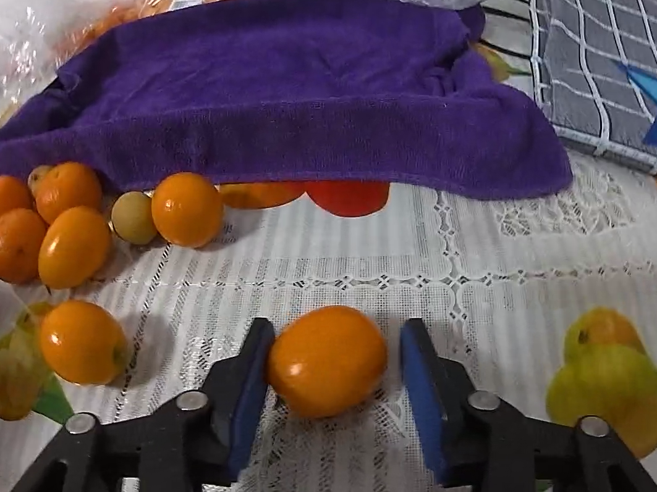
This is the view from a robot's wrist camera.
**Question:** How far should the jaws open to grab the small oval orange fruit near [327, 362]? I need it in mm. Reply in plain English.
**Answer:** The physical width of the small oval orange fruit near [327, 362] comes out to 35 mm.

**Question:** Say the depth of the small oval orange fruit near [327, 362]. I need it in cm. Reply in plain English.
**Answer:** Measured from the camera, the small oval orange fruit near [327, 362] is 10 cm away.

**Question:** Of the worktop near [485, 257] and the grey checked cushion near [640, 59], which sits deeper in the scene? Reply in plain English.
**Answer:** Between the worktop near [485, 257] and the grey checked cushion near [640, 59], the more distant from the lens is the grey checked cushion.

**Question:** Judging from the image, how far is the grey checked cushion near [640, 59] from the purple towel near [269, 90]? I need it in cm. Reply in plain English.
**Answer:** Going straight from the grey checked cushion near [640, 59] to the purple towel near [269, 90] covers 29 cm.

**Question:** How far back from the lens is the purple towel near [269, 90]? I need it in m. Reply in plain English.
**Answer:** In this image, the depth of the purple towel near [269, 90] is roughly 0.23 m.

